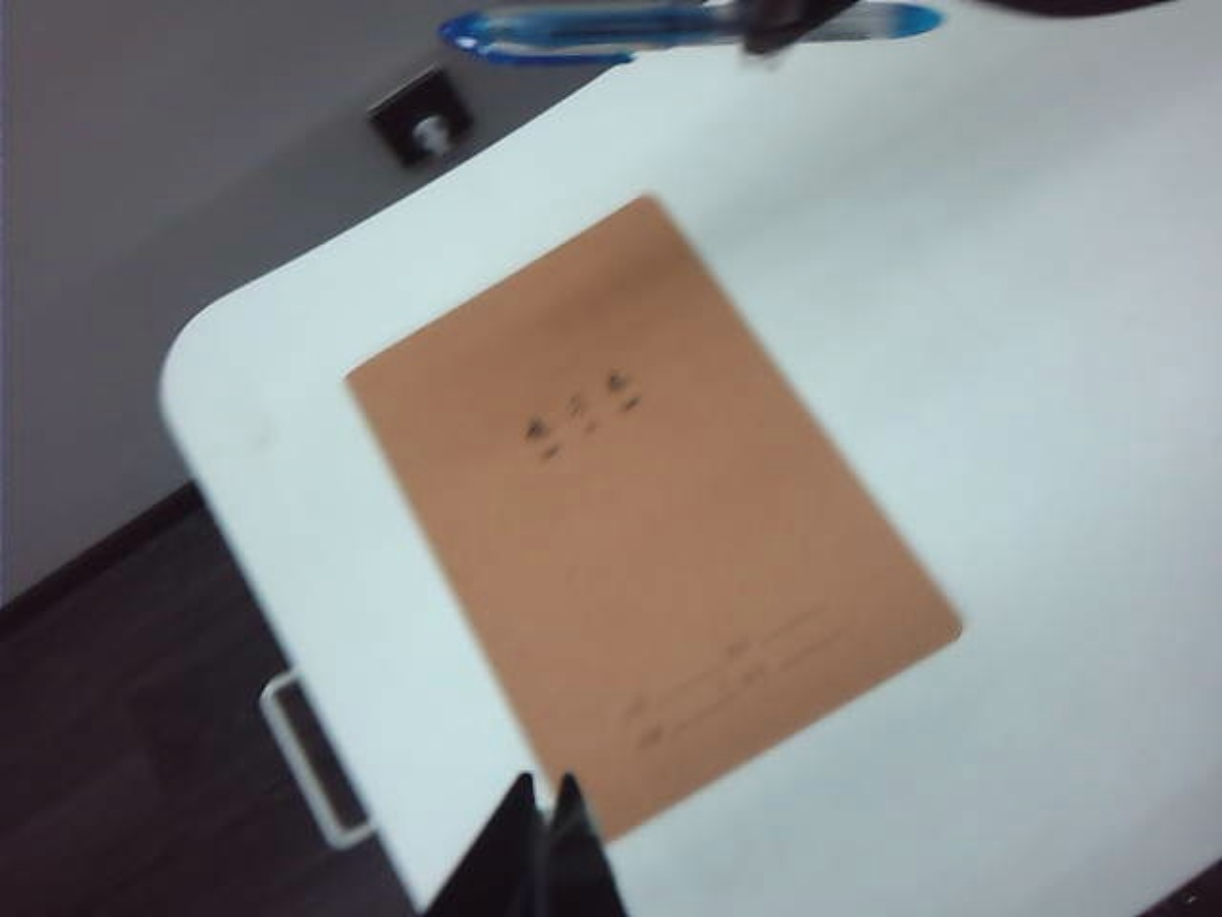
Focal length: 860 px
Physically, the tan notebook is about 25.0 cm in length.
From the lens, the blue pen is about 21.8 cm away.
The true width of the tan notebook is 17.5 cm.
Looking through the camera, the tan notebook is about 37.1 cm away.
